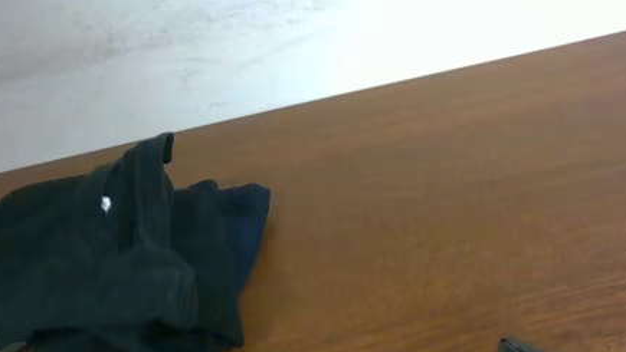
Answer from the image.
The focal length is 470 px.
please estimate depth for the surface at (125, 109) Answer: Looks like 59.3 cm.
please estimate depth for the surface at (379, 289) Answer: Looks like 33.0 cm.
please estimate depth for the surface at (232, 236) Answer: Looks like 35.4 cm.
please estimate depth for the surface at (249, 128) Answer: Looks like 58.6 cm.
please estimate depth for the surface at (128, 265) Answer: Looks like 25.9 cm.
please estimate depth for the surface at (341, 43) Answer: Looks like 59.6 cm.
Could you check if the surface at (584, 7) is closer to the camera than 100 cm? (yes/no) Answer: Yes
